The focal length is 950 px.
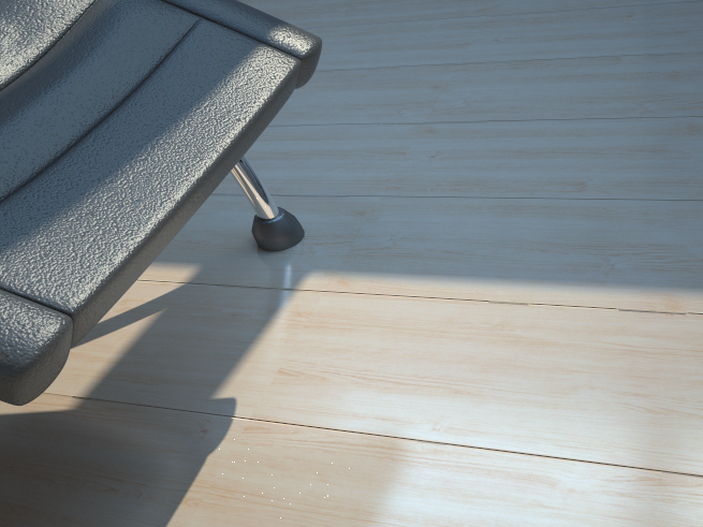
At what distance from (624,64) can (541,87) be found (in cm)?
15

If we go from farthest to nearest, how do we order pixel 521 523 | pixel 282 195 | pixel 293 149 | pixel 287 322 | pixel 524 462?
pixel 293 149 → pixel 282 195 → pixel 287 322 → pixel 524 462 → pixel 521 523

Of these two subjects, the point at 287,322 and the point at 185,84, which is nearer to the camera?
the point at 185,84

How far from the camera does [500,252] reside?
51.0 inches

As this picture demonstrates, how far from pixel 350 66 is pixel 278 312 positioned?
839 mm

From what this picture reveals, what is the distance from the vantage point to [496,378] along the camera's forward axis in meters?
1.09

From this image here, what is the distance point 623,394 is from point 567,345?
102mm

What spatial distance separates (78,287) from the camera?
74 centimetres

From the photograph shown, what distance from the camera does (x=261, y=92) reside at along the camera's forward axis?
1014 millimetres

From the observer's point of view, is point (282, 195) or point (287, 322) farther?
point (282, 195)

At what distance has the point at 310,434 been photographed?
107cm

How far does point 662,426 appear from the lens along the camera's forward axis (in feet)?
3.23

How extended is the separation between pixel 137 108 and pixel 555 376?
539 millimetres

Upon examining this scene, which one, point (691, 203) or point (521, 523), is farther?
point (691, 203)

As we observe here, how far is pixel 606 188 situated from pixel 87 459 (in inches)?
31.6

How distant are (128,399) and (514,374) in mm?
471

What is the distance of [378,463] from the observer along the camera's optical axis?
1.01 metres

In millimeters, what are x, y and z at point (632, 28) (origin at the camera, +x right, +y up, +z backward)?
(537, 450, -1841)

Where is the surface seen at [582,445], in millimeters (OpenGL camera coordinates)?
(232, -184, -982)

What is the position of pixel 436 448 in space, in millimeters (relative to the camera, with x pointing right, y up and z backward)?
(89, -194, -1015)

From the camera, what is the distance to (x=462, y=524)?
3.04 feet

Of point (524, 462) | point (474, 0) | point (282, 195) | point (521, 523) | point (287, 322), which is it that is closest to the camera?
point (521, 523)

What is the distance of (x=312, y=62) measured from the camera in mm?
1103
